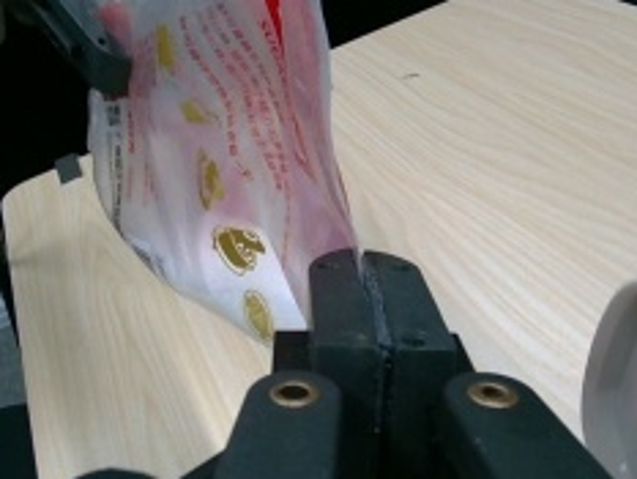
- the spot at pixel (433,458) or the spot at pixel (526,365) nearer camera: spot at pixel (433,458)
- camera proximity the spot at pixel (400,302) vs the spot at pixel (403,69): spot at pixel (400,302)
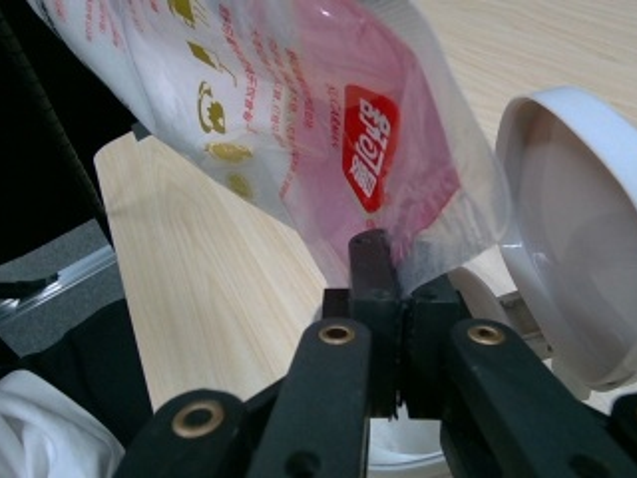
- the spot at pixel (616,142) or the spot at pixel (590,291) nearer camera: spot at pixel (616,142)
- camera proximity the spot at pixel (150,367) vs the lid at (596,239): lid at (596,239)
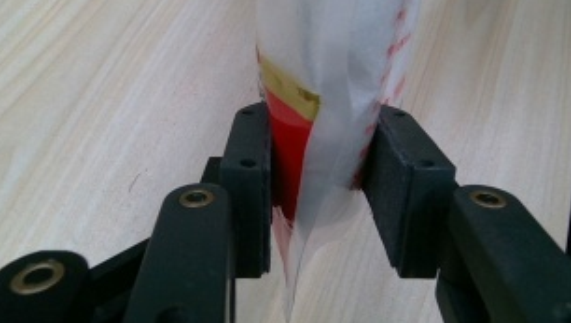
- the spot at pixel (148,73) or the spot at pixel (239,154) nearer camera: spot at pixel (239,154)
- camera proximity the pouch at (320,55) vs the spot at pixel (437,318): pouch at (320,55)
